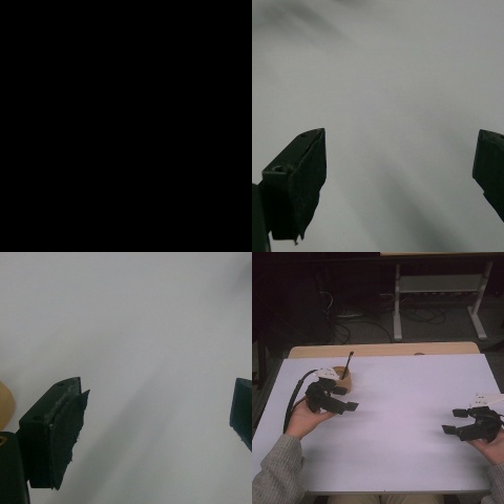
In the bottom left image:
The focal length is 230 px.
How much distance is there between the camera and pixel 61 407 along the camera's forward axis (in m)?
0.080

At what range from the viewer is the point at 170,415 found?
21.4 centimetres

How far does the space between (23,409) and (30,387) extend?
0.85 inches

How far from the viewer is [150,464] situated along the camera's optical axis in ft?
0.628

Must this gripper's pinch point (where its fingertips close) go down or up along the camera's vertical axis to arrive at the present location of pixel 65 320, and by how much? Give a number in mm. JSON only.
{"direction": "up", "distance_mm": 71}

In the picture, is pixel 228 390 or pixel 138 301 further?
pixel 138 301

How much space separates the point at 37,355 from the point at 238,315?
0.247 m

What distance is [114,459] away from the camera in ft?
0.628

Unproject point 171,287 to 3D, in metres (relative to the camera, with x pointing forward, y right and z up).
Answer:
(0.299, 0.061, 0.120)

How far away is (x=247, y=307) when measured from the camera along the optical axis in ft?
0.966

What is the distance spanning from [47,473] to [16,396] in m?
0.158

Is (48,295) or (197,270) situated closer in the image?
(48,295)

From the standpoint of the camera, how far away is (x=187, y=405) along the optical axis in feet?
0.722

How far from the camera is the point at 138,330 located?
259mm

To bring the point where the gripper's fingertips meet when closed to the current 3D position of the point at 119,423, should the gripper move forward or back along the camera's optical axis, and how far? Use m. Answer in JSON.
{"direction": "forward", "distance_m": 0.093}

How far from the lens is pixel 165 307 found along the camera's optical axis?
28.1cm

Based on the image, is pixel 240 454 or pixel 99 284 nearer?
pixel 240 454

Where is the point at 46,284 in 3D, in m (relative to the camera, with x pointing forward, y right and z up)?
(0.281, -0.096, 0.114)

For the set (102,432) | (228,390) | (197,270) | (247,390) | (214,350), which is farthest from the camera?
(197,270)

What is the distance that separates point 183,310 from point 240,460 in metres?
0.181

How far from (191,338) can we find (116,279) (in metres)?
0.125

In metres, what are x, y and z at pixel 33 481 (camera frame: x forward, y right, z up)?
(0.073, -0.029, -0.033)

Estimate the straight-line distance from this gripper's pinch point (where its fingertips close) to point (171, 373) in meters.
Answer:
0.128

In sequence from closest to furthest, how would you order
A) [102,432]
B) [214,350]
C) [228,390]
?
[102,432], [228,390], [214,350]

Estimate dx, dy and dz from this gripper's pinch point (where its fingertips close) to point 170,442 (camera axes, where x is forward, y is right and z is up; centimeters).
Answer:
(8.9, 2.5, -5.0)

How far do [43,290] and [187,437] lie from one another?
0.231 meters

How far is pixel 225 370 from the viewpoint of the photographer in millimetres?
244
